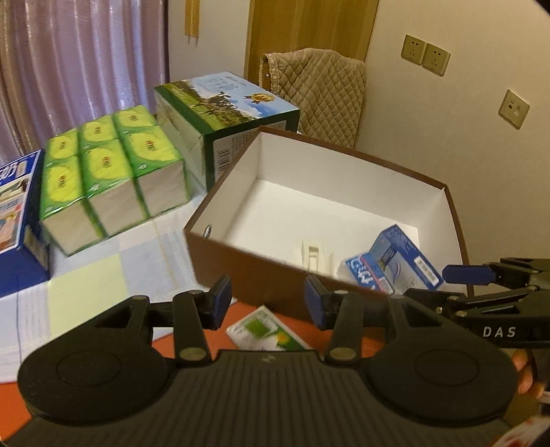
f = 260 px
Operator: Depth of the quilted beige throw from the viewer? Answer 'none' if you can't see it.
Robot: approximately 68.1 cm
